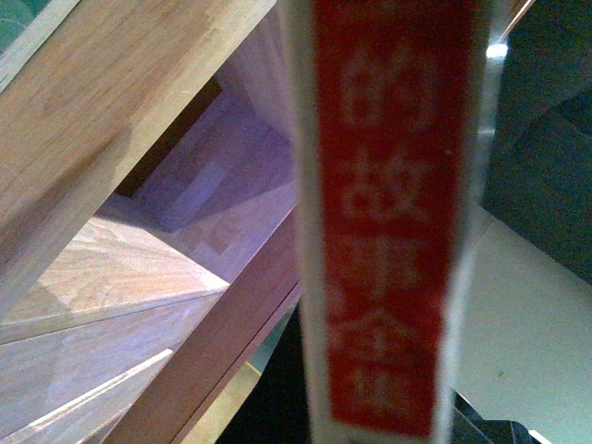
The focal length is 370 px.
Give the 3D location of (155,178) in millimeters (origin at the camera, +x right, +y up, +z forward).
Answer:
(-291, 103, 768)

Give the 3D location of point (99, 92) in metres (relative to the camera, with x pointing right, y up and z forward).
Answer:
(-0.096, 0.066, 0.180)

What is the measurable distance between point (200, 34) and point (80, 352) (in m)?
0.30

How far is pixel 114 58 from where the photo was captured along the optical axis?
181mm

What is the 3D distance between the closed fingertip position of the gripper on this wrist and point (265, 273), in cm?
69.8

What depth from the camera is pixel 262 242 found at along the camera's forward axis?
742 mm

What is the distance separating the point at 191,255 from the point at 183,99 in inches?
21.90

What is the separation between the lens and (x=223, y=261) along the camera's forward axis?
2.422 feet

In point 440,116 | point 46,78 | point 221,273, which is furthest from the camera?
point 221,273

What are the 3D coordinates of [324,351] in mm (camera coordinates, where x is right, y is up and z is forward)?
(5, -20, 60)

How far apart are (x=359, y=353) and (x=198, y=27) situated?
182mm

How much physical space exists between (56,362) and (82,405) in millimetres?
192

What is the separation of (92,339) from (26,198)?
0.693 feet

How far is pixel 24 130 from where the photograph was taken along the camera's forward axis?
17.7 cm

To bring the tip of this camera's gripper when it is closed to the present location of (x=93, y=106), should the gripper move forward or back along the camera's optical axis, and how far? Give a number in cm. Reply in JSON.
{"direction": "forward", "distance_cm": 7.7}

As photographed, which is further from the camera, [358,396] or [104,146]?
[104,146]

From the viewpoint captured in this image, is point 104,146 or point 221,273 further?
point 221,273

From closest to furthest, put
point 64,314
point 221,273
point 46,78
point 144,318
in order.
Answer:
point 46,78, point 64,314, point 144,318, point 221,273

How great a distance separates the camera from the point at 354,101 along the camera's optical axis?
5.0cm

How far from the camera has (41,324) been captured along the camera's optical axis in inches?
9.62

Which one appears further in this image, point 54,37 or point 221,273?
point 221,273

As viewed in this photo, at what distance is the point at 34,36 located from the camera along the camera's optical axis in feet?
0.58

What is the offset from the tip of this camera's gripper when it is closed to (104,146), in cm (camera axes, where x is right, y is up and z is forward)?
(-10.4, 6.1, 8.0)

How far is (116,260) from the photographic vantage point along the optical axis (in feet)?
1.38

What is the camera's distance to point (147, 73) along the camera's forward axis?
0.18m

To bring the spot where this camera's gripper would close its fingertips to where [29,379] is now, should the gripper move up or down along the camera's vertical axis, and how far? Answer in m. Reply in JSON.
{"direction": "down", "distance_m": 0.098}

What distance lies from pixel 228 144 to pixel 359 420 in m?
0.75
